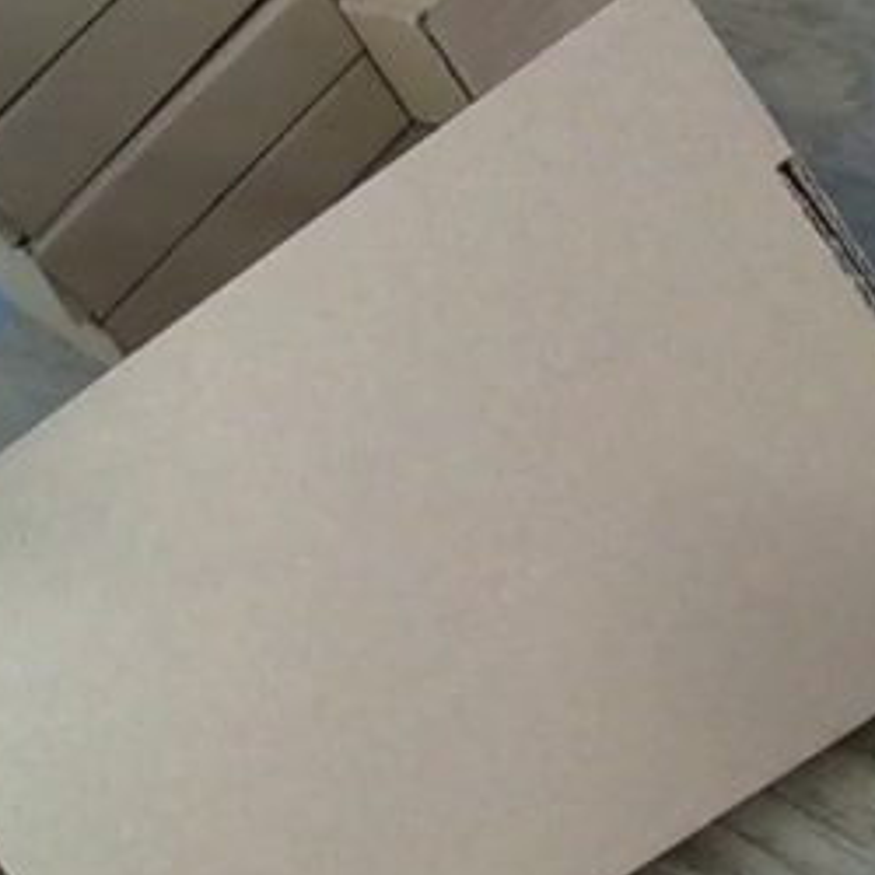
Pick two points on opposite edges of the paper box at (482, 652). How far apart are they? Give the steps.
Real size ~ 13.0 cm
Endpoints: (234, 284), (632, 873)
Size in pixels = sqrt((632 - 234)**2 + (873 - 284)**2) = 711 px
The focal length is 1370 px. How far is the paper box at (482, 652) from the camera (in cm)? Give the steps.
Depth = focal length * real size / size in pixels = 1370 * 13.0 / 711 = 25.0 cm
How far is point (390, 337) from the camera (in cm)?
24.6
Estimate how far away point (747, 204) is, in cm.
23.9
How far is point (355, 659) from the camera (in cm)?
25.1
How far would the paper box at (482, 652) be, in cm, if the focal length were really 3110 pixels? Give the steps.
Depth = focal length * real size / size in pixels = 3110 * 13.0 / 711 = 56.9 cm
